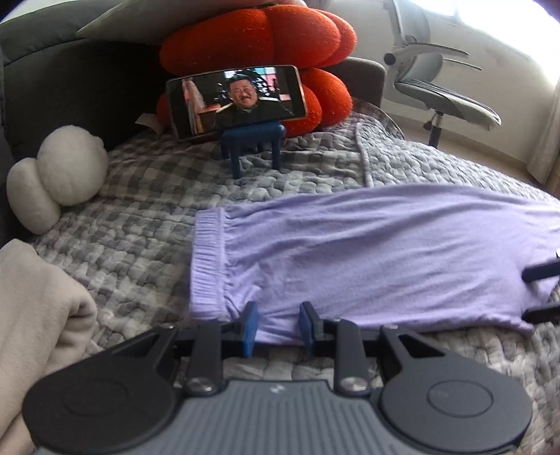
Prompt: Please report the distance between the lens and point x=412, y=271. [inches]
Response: Approximately 6.9 in.

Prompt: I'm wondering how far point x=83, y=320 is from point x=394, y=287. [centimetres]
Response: Approximately 21.8 cm.

